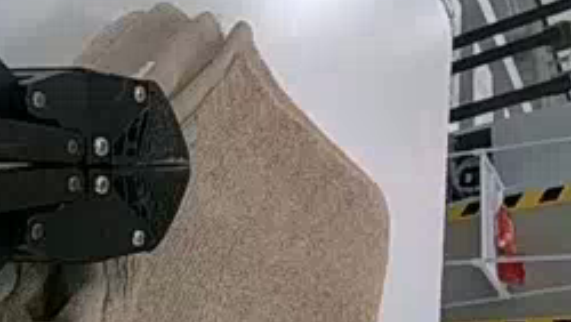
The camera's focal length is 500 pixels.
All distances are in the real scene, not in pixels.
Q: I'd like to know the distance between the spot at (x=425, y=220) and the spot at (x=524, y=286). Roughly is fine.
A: 6 ft
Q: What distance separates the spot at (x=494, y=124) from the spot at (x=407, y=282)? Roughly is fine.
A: 8 ft
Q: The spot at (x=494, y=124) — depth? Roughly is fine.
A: 8 ft
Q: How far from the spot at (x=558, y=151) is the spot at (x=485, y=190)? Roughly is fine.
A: 2 ft
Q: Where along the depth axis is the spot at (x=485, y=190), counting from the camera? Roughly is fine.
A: 6 ft
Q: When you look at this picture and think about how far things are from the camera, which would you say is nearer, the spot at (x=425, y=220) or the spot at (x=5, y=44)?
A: the spot at (x=5, y=44)
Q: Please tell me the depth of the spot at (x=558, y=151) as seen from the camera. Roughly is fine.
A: 7 ft
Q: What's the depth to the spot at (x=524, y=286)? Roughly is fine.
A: 6 ft
